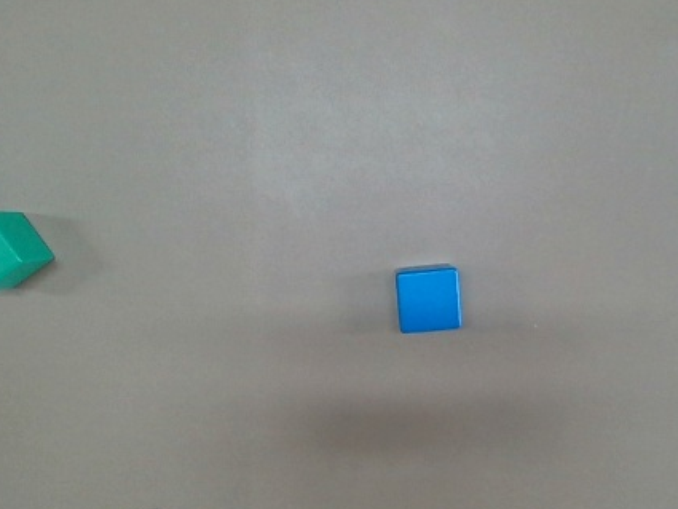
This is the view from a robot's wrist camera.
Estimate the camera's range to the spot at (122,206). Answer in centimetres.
55.5
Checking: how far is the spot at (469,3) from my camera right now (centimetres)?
52.0
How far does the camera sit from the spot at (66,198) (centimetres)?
55.9
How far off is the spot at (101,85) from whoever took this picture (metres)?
0.550
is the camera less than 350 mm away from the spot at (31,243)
Nope.
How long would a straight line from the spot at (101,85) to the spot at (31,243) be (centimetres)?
14.6
